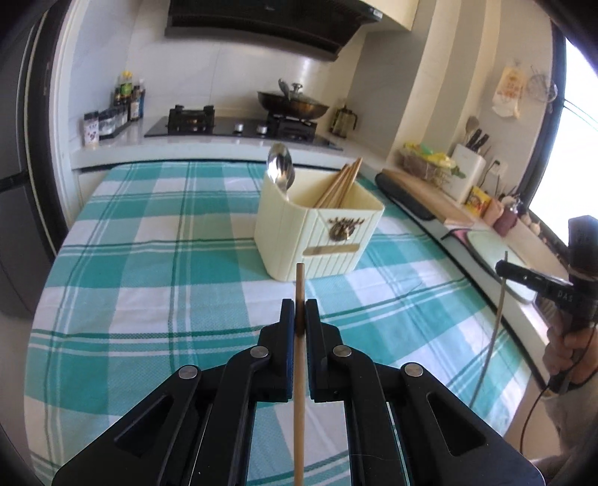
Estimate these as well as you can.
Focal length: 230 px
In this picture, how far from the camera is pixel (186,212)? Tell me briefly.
Seen from the camera, pixel (186,212) lies at a depth of 405 millimetres.
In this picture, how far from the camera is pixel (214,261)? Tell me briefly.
Seen from the camera, pixel (214,261) lies at a depth of 327 millimetres.
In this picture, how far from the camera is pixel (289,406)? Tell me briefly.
Seen from the camera, pixel (289,406) lies at a depth of 196 millimetres.
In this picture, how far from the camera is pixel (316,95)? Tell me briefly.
Seen from the camera, pixel (316,95) lies at a depth of 1107 millimetres.
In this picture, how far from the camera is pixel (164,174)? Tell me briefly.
Seen from the camera, pixel (164,174) lies at a depth of 504 millimetres.
